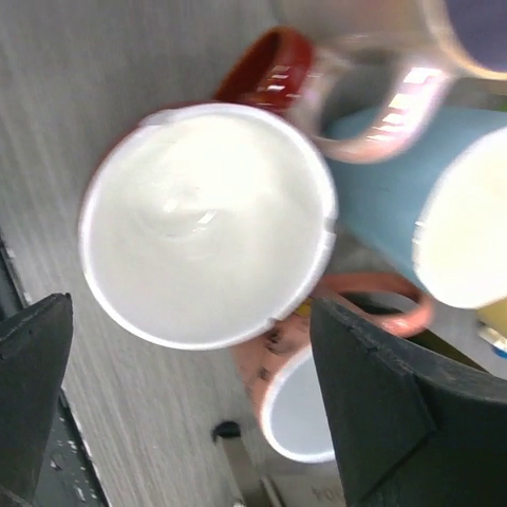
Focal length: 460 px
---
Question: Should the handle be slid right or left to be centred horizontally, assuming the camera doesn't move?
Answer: left

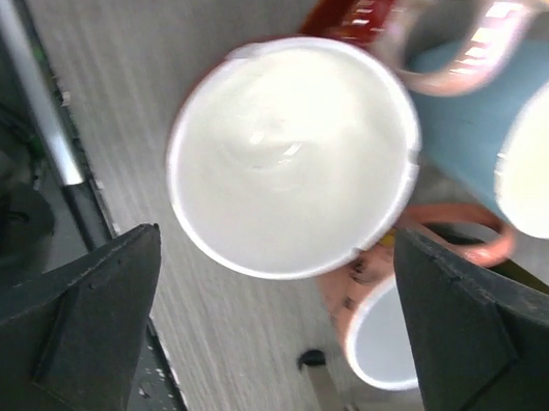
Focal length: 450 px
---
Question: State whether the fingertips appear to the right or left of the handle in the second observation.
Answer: left

